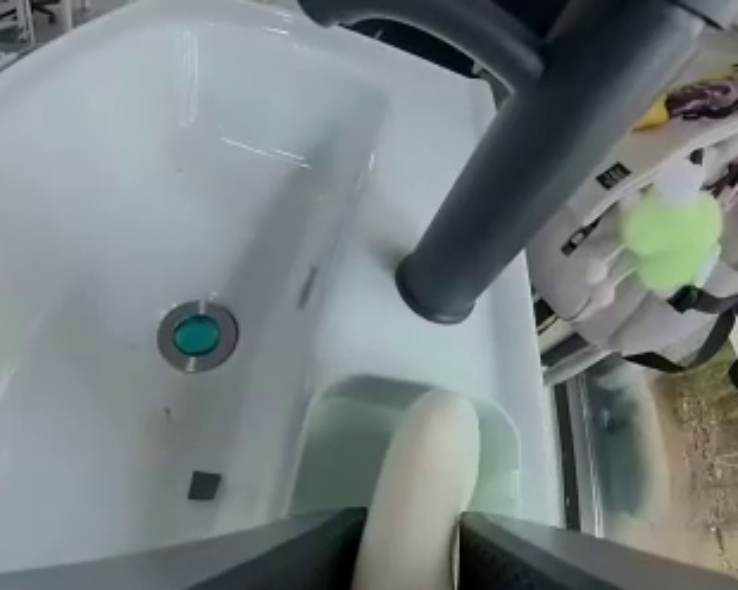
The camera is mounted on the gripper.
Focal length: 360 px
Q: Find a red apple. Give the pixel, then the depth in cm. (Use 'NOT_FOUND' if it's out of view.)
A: NOT_FOUND
